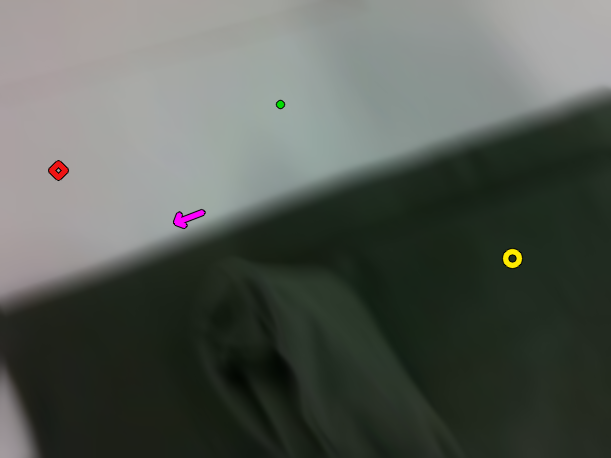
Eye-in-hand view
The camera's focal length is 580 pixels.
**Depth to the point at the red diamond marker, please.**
roughly 30 cm

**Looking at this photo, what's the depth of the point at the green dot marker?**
roughly 33 cm

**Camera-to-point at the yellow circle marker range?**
roughly 31 cm

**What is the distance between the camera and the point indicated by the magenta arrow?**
roughly 30 cm

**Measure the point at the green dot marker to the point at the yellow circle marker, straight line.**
roughly 15 cm

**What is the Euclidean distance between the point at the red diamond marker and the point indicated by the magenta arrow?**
roughly 7 cm

